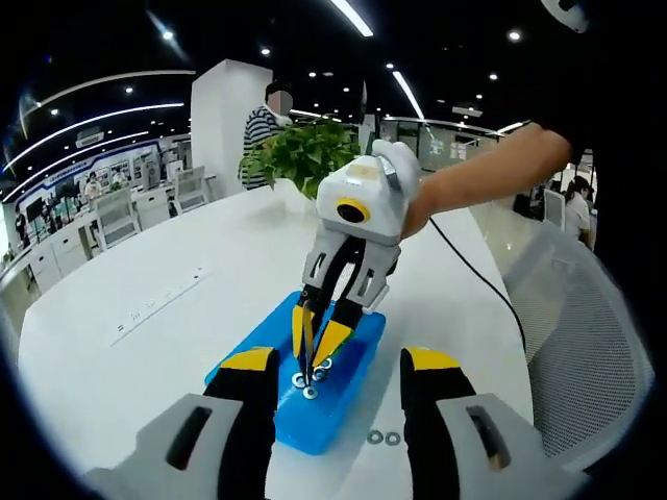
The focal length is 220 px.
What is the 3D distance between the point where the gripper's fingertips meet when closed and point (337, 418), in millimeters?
76

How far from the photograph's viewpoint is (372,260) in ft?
0.64

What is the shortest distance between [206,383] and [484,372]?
12.02 inches

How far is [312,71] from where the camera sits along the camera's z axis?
317.8cm

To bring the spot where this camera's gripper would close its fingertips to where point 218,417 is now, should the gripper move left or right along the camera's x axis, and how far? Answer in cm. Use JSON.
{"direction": "left", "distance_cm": 3.9}

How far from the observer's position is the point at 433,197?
22.8 cm

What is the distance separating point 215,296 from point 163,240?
445mm

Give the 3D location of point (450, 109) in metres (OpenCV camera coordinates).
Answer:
(2.865, -3.592, 4.201)

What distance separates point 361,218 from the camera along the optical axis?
168 mm

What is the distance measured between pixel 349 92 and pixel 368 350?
538.1cm

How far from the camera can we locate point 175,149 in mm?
3441

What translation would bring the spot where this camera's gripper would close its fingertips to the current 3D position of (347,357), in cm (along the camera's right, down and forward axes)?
(0.8, 6.8, 12.4)

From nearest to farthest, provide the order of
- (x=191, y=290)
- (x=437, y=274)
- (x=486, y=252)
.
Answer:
(x=191, y=290)
(x=437, y=274)
(x=486, y=252)

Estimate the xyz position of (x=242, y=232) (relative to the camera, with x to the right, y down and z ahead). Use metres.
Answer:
(-0.278, -0.053, 0.596)

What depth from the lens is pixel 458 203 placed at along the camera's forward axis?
0.23 m

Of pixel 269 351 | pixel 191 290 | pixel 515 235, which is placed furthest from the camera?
pixel 515 235

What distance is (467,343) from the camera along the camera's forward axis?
24.5 cm

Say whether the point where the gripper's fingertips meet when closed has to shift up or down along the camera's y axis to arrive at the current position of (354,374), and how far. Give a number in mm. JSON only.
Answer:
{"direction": "down", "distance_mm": 53}

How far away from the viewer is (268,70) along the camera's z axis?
9.034ft

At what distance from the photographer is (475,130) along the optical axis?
447.5 centimetres

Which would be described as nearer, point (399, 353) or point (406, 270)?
point (399, 353)

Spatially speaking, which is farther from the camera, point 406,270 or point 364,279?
point 406,270

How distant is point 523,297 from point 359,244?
37.1cm

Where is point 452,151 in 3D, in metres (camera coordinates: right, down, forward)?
(3.149, -2.732, 5.000)

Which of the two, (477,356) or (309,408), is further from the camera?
(477,356)

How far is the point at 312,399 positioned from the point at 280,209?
0.71 m

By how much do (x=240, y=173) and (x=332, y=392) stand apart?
0.67 metres
